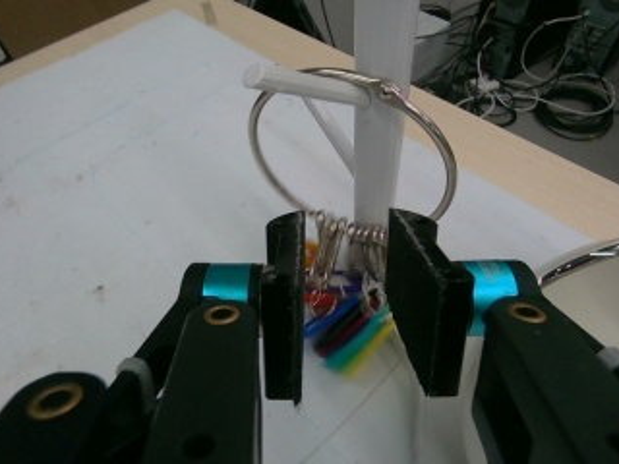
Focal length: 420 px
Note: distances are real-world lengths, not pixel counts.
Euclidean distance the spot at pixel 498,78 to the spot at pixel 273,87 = 154 cm
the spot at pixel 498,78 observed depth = 143 cm
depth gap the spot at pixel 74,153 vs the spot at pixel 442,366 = 27 cm
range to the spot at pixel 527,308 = 7 cm
